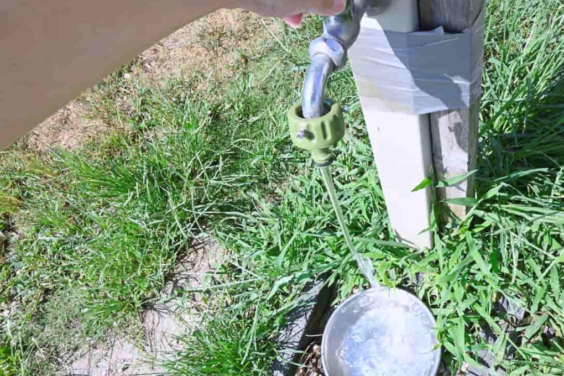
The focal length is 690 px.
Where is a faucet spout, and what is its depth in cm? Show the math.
Pixel: (316, 85)
Endpoints: (308, 118), (322, 54)
Apparent size = √((322 − 308)² + (118 − 54)²) = 66 px
Physical size ≈ 6.5 cm
Depth = focal length × physical size / apparent size = 690 × 6.5 / 66 = 68.0 cm
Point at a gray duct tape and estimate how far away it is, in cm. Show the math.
Pixel: (418, 69)
Endpoints: (353, 73), (481, 62)
Apparent size = √((481 − 353)² + (73 − 62)²) = 128 px
Physical size ≈ 14.7 cm
Depth = focal length × physical size / apparent size = 690 × 14.7 / 128 = 79.2 cm
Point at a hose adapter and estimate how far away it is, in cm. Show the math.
Pixel: (317, 131)
Endpoints: (299, 103), (325, 165)
Apparent size = √((325 − 299)² + (165 − 103)²) = 67 px
Physical size ≈ 6.7 cm
Depth = focal length × physical size / apparent size = 690 × 6.7 / 67 = 69.0 cm
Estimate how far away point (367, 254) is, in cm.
104.5
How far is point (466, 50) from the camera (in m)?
0.761
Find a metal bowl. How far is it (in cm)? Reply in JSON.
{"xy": [380, 350], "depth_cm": 103.0}
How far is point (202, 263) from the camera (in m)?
1.179
